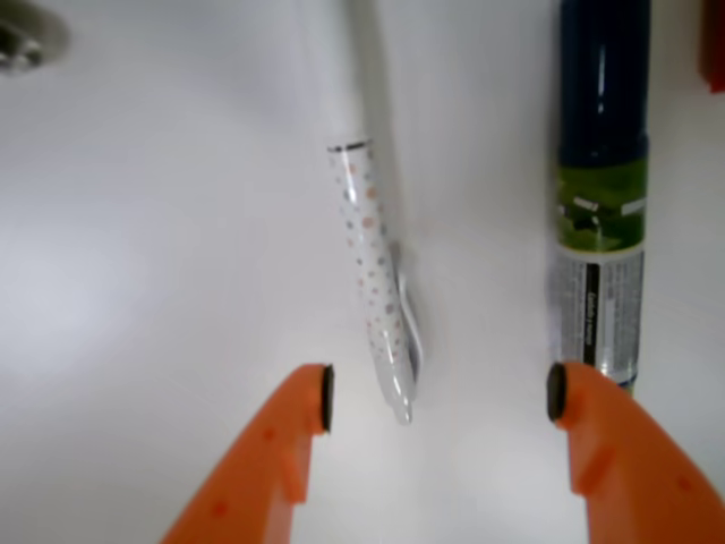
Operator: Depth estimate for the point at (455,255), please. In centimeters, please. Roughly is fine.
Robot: About 11 cm
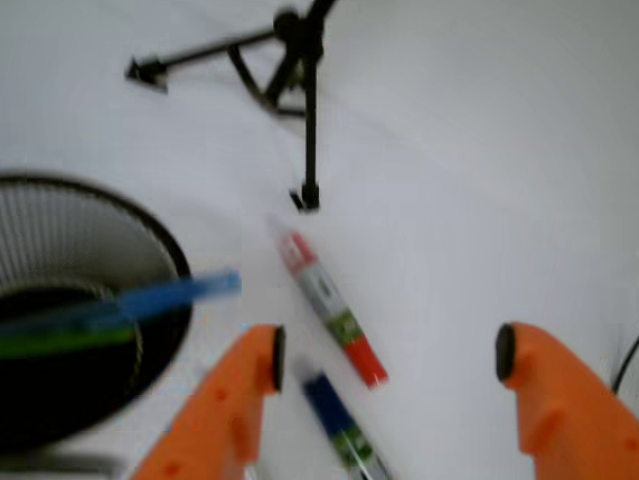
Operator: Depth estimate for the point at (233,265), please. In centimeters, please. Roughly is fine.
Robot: About 26 cm
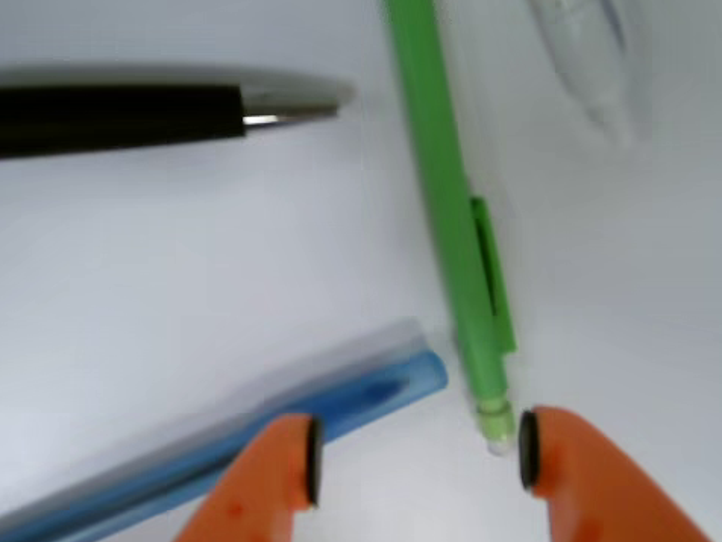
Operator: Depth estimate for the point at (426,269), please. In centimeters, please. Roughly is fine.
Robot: About 11 cm
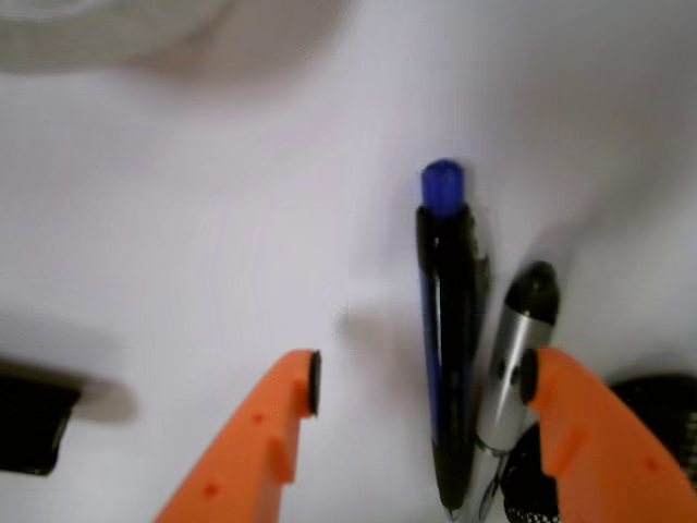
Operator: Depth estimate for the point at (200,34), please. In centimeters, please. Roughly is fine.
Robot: About 5 cm
